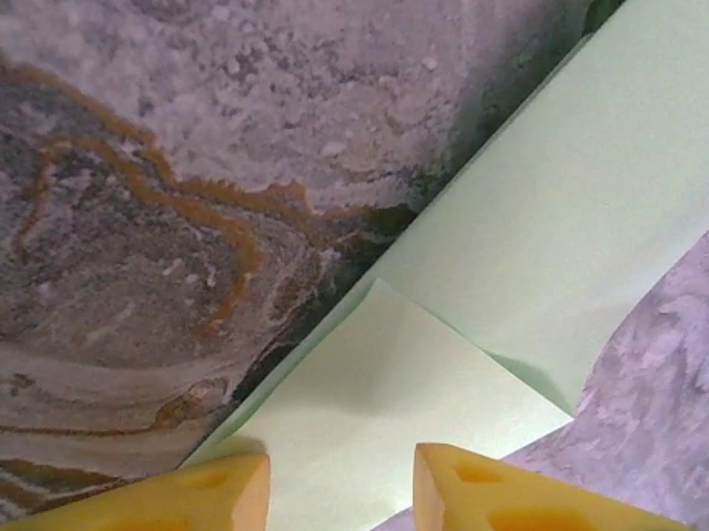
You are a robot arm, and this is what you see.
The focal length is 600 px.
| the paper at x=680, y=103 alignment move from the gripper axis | right: 62 millimetres; up: 49 millimetres |
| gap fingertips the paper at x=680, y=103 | 89 millimetres |
